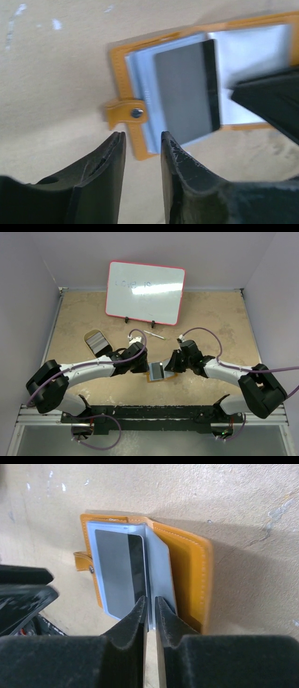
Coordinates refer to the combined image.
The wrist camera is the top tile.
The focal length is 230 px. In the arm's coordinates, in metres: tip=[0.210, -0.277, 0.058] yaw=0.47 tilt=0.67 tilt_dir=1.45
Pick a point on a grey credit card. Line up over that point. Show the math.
Grey credit card: at (184, 93)
Spot straight below the gripper: (125, 116)
Offset right in the picture ≈ 0.052 m
Offset up in the picture ≈ 0.015 m
Picture right, in the arm's axes = (cos(yaw), sin(yaw)) = (cos(0.47), sin(0.47)) = (0.892, 0.453)
Picture up, in the arm's axes = (-sin(yaw), cos(yaw)) = (-0.453, 0.892)
Move = offset right × picture right + offset up × picture up = 0.052 × (0.892, 0.453) + 0.015 × (-0.453, 0.892) = (0.040, 0.037) m
New position = tip + move = (0.210, -0.277) + (0.040, 0.037) = (0.250, -0.240) m
Distance to move = √(0.040² + 0.037²) = 0.054 m
Lined up before the move (within 0.02 m)? 0.054 ≥ 0.02, so no
